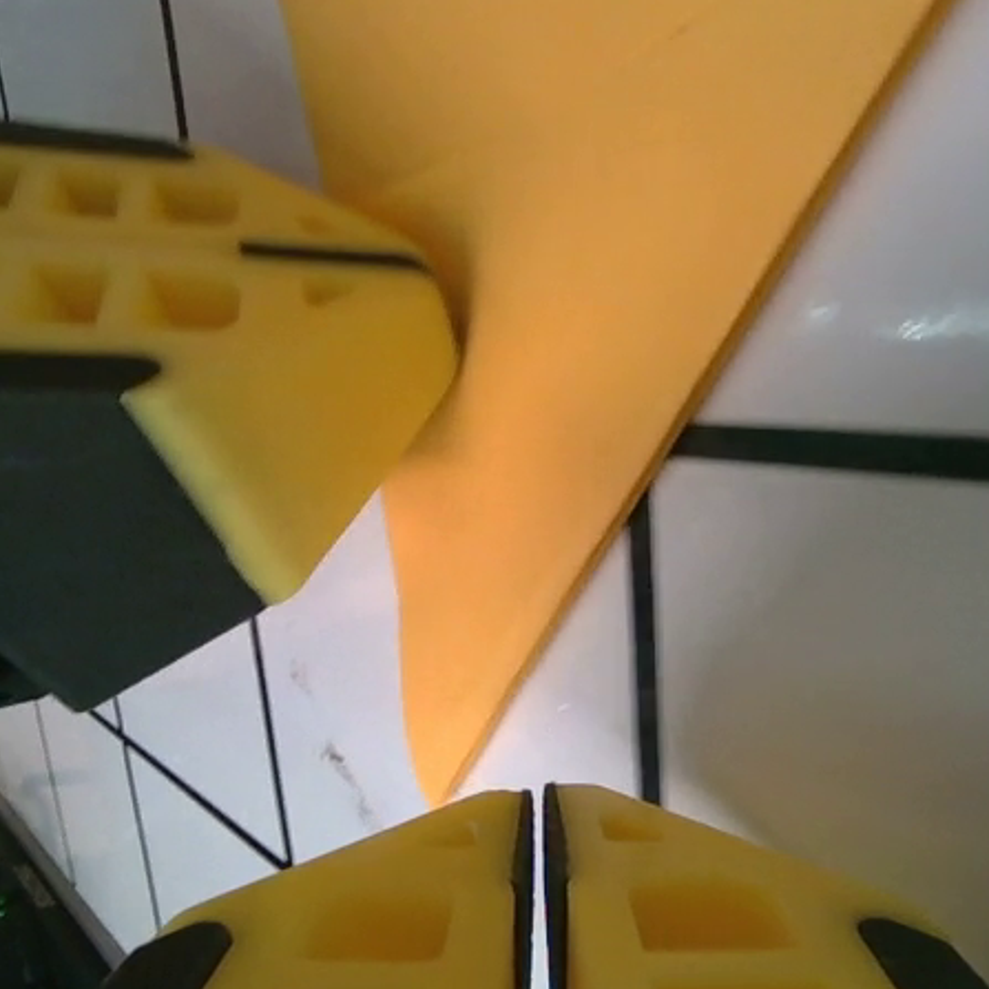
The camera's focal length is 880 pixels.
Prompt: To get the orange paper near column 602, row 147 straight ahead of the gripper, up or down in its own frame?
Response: Go up.

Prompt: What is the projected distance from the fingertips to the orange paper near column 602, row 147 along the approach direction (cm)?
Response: 2.8 cm ahead.

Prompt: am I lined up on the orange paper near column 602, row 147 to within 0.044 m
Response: no

